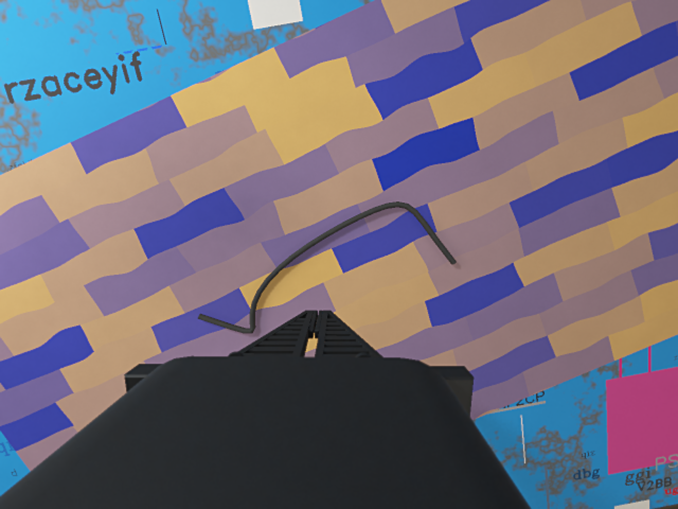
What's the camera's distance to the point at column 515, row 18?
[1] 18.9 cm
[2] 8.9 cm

1

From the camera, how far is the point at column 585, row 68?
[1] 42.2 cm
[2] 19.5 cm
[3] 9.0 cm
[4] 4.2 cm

2

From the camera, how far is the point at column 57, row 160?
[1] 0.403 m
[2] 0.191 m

2

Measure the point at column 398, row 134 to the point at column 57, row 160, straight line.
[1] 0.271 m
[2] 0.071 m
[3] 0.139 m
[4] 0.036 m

1

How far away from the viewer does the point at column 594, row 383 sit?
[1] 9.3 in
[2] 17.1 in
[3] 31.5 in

1

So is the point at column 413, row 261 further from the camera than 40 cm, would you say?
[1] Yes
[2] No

2

